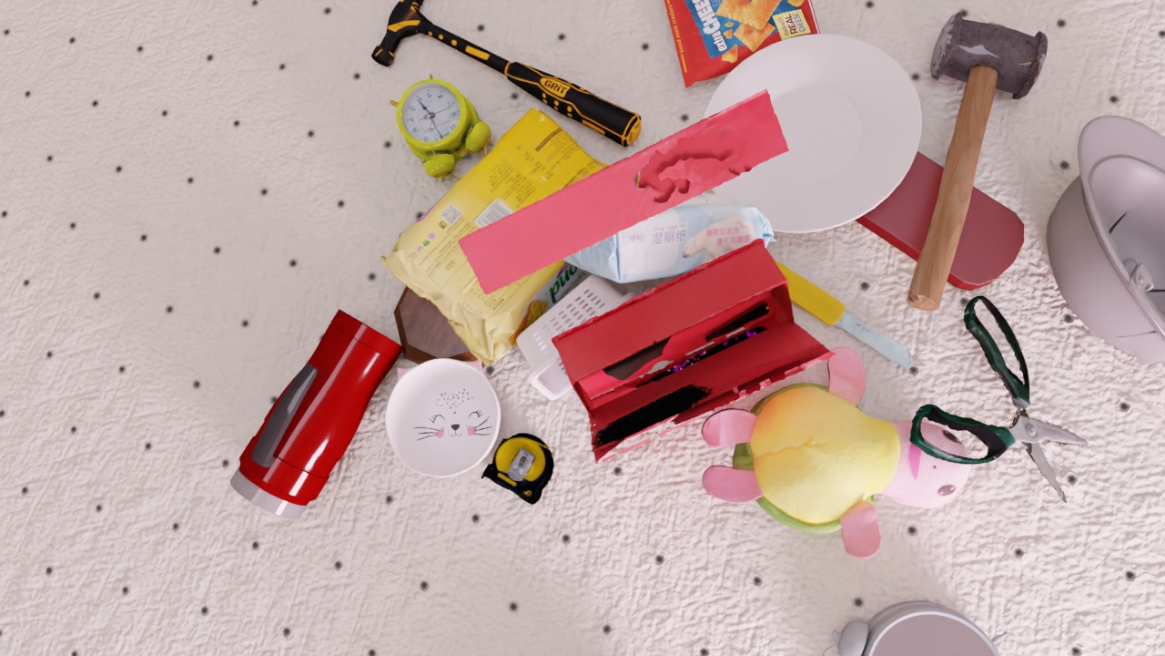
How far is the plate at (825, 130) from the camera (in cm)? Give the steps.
Edge pixels: (704, 116), (922, 116)
Real size across the view ≈ 21.2 cm
Size in the image = 922 − 704 = 218 px
Focal length ≈ 840 px
Depth = focal length × real size ÷ size in the image = 840 × 21.2 ÷ 218 = 81.7 cm
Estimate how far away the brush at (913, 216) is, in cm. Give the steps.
Edge pixels: (894, 190), (1009, 265)
Real size across the view ≈ 13.3 cm
Size in the image = √((1009 − 894)² + (265 − 190)²) = 137 px
Depth = focal length × real size ÷ size in the image = 840 × 13.3 ÷ 137 = 81.5 cm
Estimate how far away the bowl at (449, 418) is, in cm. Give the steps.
Edge pixels: (442, 358), (442, 477)
Real size across the view ≈ 11.9 cm
Size in the image = 477 − 358 = 119 px
Depth = focal length × real size ÷ size in the image = 840 × 11.9 ÷ 119 = 84.0 cm
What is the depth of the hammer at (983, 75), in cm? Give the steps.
Edge pixels: (1000, 26), (908, 304)
Real size across the view ≈ 26.8 cm
Size in the image = √((1000 − 908)² + (304 − 26)²) = 293 px
Depth = focal length × real size ÷ size in the image = 840 × 26.8 ÷ 293 = 76.8 cm
